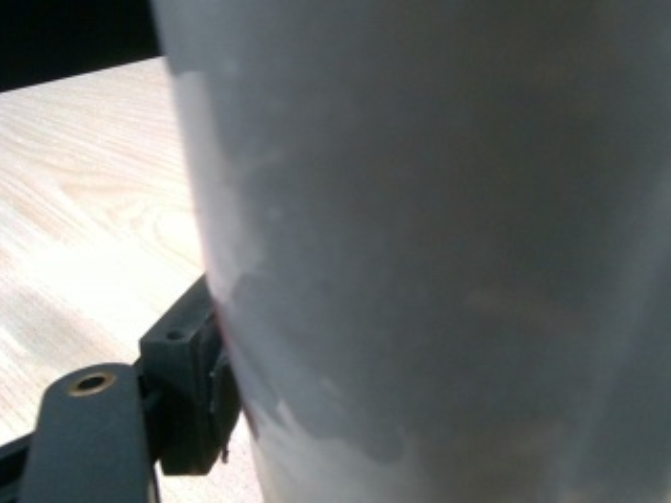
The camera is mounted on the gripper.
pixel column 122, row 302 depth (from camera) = 21.6 cm
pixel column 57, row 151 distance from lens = 37.0 cm
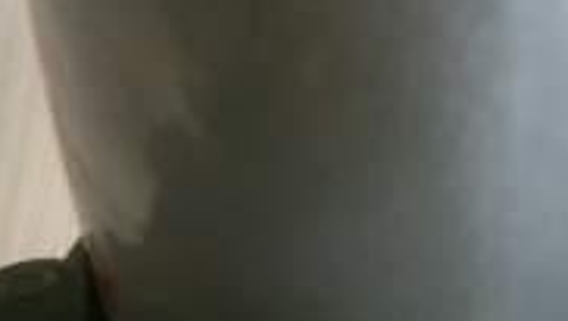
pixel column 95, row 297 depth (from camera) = 7.6 cm
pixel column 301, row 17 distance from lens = 4.9 cm
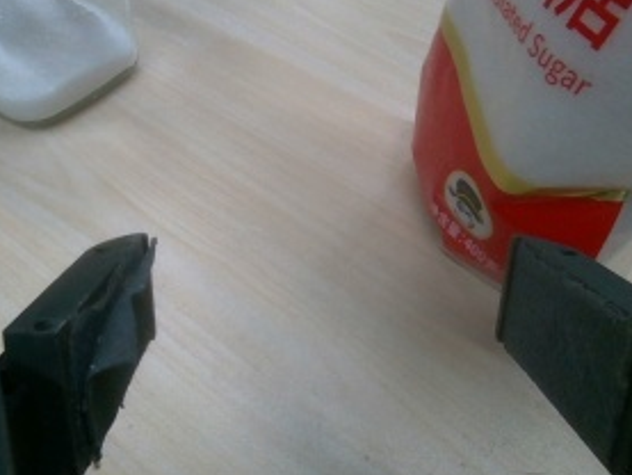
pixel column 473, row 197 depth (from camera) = 15.2 cm
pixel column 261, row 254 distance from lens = 18.3 cm
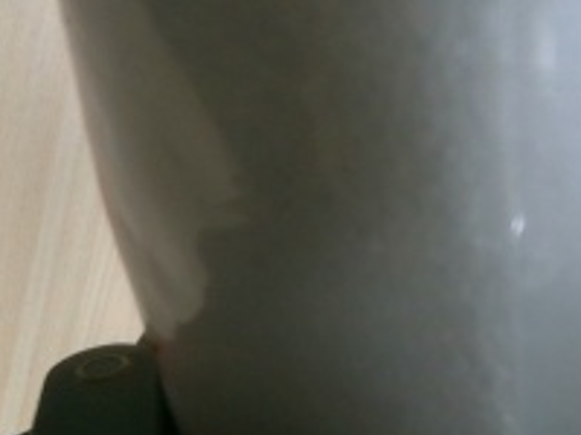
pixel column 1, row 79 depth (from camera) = 20.9 cm
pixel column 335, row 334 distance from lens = 6.0 cm
